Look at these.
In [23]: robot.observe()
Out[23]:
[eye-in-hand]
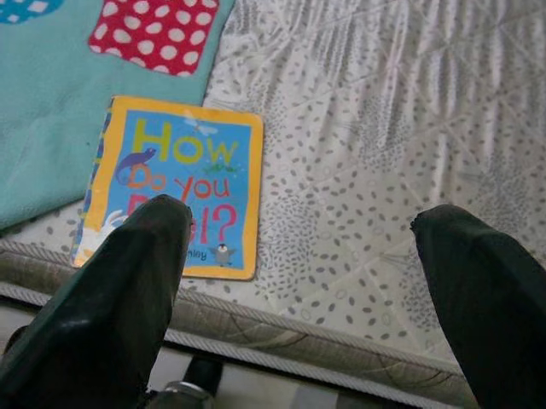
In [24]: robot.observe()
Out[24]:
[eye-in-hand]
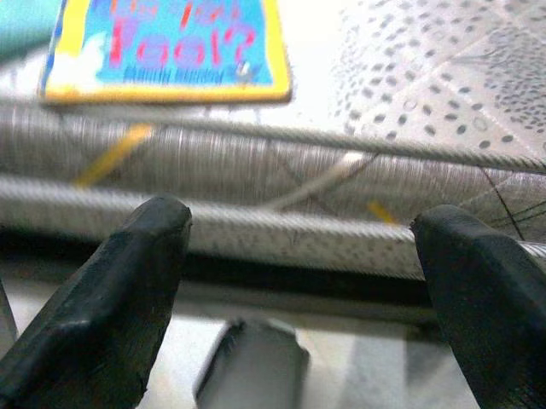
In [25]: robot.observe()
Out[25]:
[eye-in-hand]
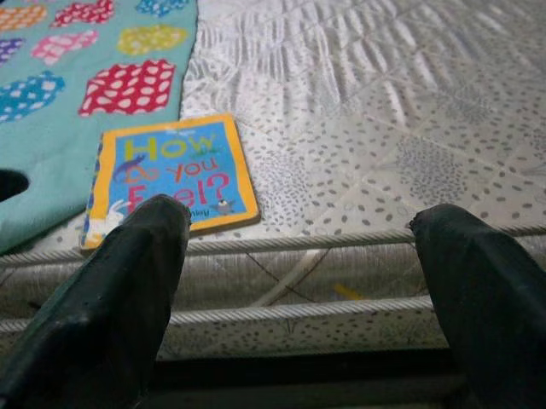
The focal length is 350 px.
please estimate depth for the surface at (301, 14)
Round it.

about 0.69 metres

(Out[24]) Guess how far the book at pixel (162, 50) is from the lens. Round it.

about 0.26 metres

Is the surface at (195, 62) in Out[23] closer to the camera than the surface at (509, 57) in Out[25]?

yes

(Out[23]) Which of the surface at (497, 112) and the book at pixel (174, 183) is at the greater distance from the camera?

the surface at (497, 112)

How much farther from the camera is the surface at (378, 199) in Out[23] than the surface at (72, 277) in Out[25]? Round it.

0.33 metres

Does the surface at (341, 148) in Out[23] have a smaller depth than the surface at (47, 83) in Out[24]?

no

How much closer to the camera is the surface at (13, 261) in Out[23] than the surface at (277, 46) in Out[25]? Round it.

0.27 metres

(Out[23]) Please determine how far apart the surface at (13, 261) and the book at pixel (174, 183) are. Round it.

about 0.17 metres

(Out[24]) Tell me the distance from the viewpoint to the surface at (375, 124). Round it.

about 0.25 metres

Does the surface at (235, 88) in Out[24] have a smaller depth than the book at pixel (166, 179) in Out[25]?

yes

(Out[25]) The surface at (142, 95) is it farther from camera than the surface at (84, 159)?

yes

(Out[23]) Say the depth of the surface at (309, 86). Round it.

about 0.44 metres

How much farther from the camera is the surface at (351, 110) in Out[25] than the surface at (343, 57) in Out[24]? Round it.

0.18 metres

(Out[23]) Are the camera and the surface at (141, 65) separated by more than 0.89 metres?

no

